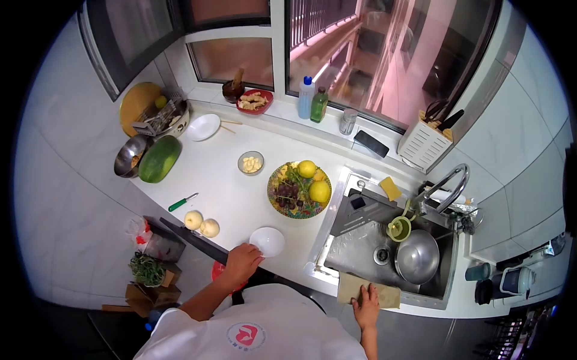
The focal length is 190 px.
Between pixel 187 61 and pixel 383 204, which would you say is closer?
pixel 383 204

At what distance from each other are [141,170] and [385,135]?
47.85 inches

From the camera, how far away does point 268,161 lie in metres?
0.798

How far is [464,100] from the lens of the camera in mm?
398

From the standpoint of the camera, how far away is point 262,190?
2.406 ft

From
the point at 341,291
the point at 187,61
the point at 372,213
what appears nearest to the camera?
the point at 341,291

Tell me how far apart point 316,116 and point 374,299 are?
787 mm

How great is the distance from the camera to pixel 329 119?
811 millimetres

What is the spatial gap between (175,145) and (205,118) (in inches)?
9.22

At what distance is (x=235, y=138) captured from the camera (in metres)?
0.889

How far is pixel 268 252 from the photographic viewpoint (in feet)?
1.965

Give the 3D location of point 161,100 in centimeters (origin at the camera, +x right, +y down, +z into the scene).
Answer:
(-88.9, -58.1, 86.5)

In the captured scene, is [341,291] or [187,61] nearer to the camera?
[341,291]

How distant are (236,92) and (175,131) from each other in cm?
42.7

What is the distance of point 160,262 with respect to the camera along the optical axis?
1140mm

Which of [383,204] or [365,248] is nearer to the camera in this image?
[383,204]

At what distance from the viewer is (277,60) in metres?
0.677

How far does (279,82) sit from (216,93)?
0.495 meters

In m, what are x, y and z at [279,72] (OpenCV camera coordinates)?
(-0.082, -0.541, 0.736)

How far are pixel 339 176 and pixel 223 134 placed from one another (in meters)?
0.644

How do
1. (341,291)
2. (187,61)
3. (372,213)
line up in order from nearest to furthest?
1. (341,291)
2. (372,213)
3. (187,61)

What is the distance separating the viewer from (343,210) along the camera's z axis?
0.740m

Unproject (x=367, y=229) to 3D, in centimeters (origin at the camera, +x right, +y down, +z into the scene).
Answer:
(38.5, 22.4, 93.2)
